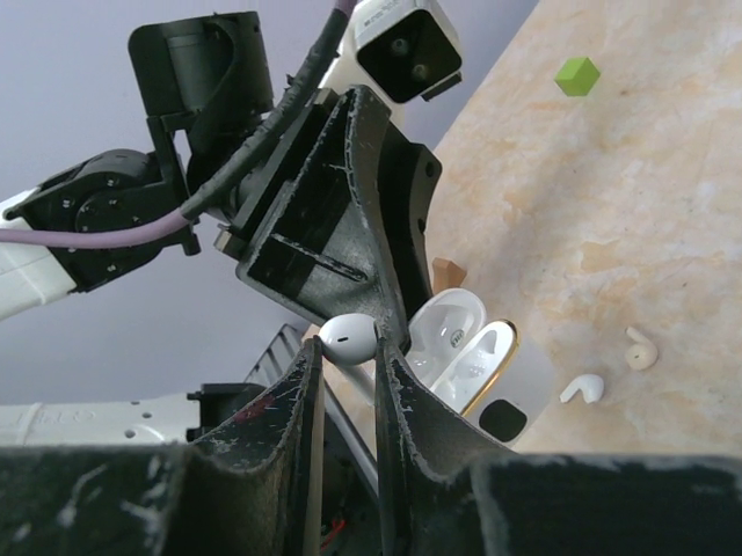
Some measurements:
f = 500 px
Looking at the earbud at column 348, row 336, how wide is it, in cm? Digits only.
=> 1.5
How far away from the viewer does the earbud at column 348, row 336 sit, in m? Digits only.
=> 0.144
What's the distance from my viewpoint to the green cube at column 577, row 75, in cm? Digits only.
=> 46.7
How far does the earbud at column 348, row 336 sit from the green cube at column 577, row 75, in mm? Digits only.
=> 434
